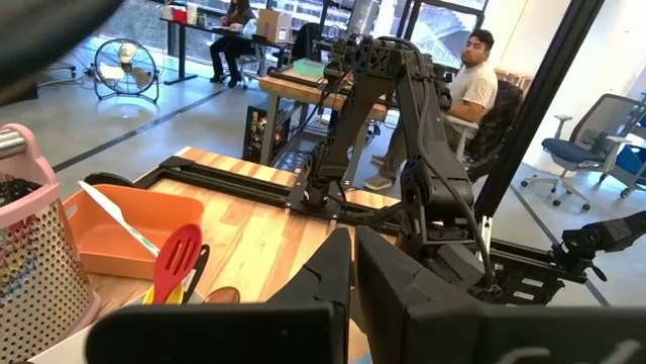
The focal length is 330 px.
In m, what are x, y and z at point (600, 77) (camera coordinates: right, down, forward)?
(3.073, -1.201, 3.612)

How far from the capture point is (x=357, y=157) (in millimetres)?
2244

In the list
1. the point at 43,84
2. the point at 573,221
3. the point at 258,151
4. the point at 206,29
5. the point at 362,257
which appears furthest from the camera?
the point at 206,29

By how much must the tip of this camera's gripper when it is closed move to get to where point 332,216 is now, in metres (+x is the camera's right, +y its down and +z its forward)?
(0.007, 0.053, 0.635)

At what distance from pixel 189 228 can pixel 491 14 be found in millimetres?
4874

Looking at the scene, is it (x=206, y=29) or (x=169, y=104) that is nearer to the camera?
(x=169, y=104)

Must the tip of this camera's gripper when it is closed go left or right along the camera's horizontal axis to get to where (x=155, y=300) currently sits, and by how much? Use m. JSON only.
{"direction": "left", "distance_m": 0.198}

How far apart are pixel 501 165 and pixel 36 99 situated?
156.24 inches

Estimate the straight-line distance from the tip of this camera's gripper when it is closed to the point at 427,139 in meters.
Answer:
0.32

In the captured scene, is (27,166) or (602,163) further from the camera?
(602,163)

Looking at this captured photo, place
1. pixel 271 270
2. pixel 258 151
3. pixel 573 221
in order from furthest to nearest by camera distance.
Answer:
pixel 573 221
pixel 258 151
pixel 271 270

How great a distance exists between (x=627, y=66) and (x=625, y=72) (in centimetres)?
6.2

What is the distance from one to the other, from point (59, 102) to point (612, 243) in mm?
4058

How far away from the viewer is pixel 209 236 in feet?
2.06

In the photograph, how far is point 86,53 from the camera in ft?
11.69

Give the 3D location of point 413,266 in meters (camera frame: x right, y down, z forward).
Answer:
(0.020, 0.019, 0.075)

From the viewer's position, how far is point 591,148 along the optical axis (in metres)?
3.40

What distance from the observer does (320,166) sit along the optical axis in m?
0.69

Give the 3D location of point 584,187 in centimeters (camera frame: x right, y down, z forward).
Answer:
(307.4, 3.0, 382.4)

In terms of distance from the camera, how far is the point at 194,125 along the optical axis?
3278 mm

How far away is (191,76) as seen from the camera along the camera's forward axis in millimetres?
4707

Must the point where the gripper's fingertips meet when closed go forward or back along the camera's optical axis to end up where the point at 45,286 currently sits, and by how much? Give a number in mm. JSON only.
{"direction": "forward", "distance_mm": 237}

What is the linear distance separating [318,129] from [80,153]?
1.99 meters

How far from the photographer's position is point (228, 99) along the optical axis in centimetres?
420.9

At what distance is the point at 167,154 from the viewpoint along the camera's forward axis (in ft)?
8.74

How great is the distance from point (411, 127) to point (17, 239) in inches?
16.88
